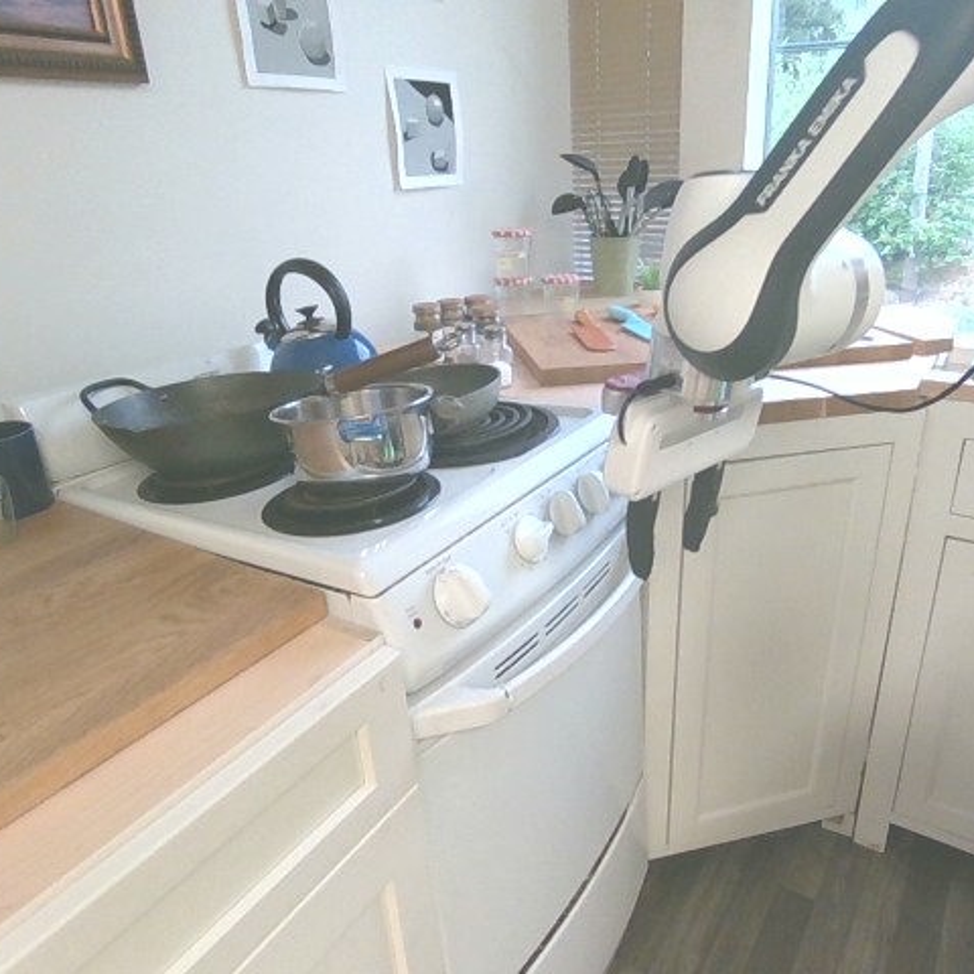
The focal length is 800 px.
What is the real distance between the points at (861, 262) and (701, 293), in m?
0.141
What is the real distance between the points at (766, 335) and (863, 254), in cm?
13.6
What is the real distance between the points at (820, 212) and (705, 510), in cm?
36.7
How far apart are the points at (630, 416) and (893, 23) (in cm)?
31.2
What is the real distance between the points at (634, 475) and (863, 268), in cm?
23.0
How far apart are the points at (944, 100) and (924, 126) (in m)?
0.016
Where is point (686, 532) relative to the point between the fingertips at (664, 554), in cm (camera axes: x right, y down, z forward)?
2.7, -2.1, 2.5
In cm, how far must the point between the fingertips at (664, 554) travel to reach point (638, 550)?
5.6
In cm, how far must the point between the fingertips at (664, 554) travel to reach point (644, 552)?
5.7
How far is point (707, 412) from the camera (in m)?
0.695
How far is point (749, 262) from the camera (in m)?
0.511
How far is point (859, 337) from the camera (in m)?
0.606
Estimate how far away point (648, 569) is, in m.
0.750
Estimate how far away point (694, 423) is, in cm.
70.9
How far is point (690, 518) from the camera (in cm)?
80.7
